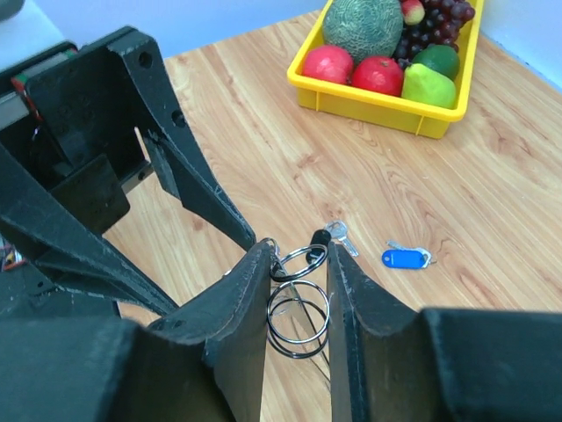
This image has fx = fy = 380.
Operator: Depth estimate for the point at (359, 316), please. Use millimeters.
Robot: 76 millimeters
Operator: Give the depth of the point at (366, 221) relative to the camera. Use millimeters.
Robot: 465 millimeters
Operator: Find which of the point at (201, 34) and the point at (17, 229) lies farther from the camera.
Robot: The point at (201, 34)
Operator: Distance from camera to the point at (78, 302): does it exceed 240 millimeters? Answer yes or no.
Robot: Yes
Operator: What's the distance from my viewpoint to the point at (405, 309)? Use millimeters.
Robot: 82 millimeters
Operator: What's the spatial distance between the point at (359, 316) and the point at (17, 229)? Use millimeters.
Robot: 160 millimeters
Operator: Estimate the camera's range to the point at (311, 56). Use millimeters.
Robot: 539 millimeters
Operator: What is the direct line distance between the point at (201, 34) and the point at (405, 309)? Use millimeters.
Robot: 728 millimeters
